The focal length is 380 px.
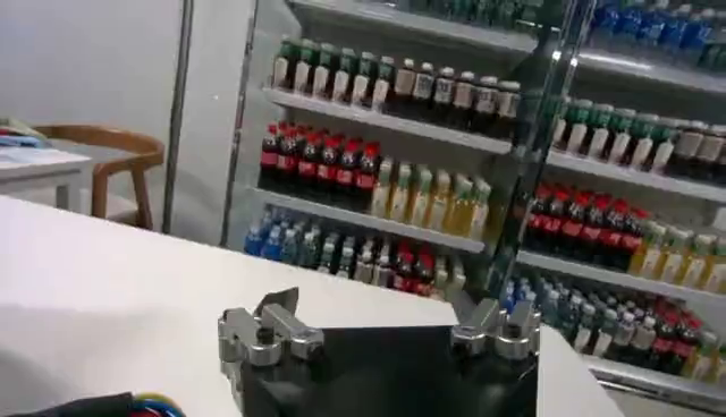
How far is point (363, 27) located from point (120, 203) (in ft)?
4.23

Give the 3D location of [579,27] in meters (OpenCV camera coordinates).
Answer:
(0.616, -0.546, 1.080)

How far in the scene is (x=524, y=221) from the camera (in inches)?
48.12

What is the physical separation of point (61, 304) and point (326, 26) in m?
1.43

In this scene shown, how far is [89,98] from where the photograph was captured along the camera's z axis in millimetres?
2016

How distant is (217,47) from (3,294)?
1.76 m

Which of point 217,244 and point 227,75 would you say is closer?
point 227,75

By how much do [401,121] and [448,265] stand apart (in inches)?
24.10

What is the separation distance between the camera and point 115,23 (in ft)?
6.28

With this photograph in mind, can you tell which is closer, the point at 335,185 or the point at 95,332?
the point at 95,332

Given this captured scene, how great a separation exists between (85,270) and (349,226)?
1.16 meters

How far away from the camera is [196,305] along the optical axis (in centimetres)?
47.9

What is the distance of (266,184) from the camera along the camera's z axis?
1.42 meters

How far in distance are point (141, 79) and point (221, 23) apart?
53.7 centimetres

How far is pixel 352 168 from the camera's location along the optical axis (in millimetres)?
1359

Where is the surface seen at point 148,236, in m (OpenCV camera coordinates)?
(-0.381, 0.036, 0.648)

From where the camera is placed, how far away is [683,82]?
121.3 centimetres

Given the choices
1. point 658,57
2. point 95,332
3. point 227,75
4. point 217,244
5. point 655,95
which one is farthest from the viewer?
point 217,244

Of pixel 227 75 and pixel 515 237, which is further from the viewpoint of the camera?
pixel 227 75

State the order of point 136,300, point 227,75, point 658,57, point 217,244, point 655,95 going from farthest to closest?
point 217,244, point 227,75, point 655,95, point 658,57, point 136,300

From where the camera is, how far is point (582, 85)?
140.6 cm

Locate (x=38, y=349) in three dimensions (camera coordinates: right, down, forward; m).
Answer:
(-0.313, 0.127, 0.353)

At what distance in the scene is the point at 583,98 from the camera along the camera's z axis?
1.42 m
